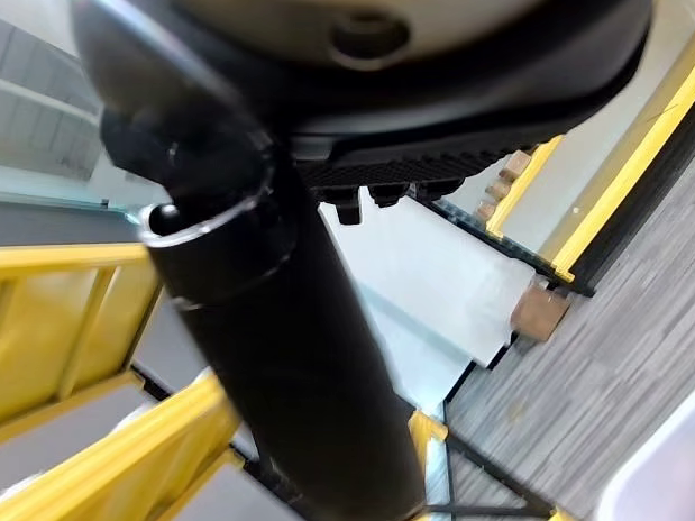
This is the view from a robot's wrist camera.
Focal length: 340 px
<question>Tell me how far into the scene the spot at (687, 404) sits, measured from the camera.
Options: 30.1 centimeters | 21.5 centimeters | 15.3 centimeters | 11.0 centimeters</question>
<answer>30.1 centimeters</answer>
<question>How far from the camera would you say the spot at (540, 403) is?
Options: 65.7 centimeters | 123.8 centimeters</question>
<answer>123.8 centimeters</answer>
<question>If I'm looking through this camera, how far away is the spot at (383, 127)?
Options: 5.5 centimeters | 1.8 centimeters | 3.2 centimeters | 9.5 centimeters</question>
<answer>5.5 centimeters</answer>
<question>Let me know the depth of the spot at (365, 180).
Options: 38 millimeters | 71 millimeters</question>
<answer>71 millimeters</answer>
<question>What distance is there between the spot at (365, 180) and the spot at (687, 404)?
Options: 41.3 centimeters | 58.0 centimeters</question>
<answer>41.3 centimeters</answer>
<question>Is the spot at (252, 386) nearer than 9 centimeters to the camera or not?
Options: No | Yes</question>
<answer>Yes</answer>
